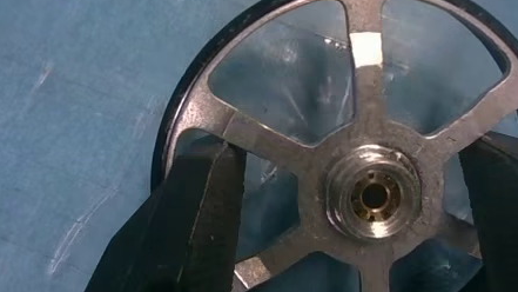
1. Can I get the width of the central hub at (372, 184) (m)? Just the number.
0.018
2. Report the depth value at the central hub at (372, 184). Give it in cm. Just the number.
8.8
